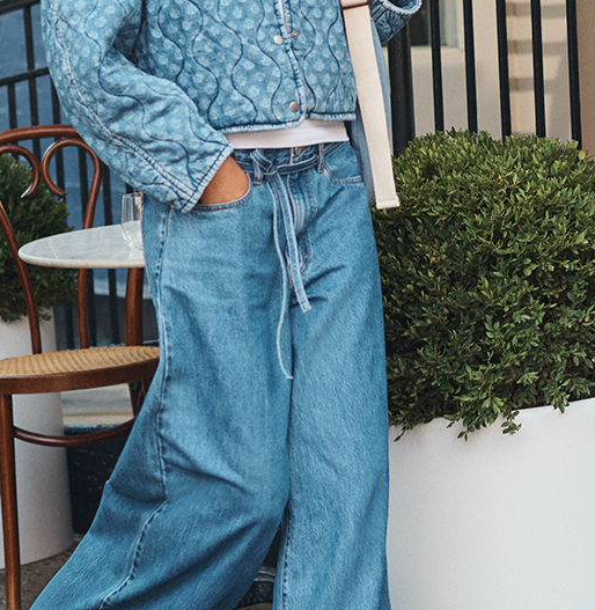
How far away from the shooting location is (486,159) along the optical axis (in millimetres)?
5127

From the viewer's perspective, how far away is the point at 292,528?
172 inches

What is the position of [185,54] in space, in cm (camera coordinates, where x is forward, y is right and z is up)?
(423, -16, 35)

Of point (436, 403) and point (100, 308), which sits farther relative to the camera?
point (100, 308)

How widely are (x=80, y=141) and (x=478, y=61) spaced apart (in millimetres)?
1376

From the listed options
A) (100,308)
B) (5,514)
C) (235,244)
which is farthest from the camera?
(100,308)

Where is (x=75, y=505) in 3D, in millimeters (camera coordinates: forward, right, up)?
(7741, -561, -506)

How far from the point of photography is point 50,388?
635 centimetres

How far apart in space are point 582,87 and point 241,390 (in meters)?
5.13

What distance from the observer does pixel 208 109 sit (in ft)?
13.8

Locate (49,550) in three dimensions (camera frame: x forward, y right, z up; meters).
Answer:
(7.38, -0.60, -0.59)

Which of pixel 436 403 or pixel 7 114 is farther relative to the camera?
pixel 7 114

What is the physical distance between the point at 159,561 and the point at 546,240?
3.01 ft

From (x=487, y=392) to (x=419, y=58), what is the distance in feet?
14.2

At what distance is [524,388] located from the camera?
4896 millimetres

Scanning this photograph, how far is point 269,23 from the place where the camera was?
13.9ft

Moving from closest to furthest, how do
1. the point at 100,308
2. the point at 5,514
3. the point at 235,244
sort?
1. the point at 235,244
2. the point at 5,514
3. the point at 100,308

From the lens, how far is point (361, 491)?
171 inches

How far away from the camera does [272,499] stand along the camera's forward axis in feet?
14.1

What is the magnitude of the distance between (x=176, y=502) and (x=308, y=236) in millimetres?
425

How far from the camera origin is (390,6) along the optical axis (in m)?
4.63

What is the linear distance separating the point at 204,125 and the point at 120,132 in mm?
118

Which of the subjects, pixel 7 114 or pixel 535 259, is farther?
pixel 7 114
